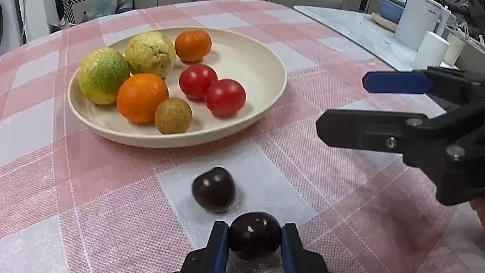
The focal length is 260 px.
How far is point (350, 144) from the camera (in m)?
0.117
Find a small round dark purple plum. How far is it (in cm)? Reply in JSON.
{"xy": [255, 234], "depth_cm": 11.5}
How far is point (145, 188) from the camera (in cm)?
15.4
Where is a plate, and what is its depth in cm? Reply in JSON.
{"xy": [236, 57], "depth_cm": 27.0}
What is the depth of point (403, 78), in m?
0.177
